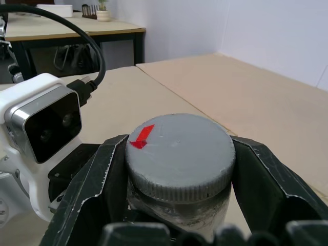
What width must the gripper clear to close on the whole lid seen at (179, 153)?
Around 4.4 cm.
camera to the whole lid seen at (179, 153) distance pls
Around 8.3 cm.
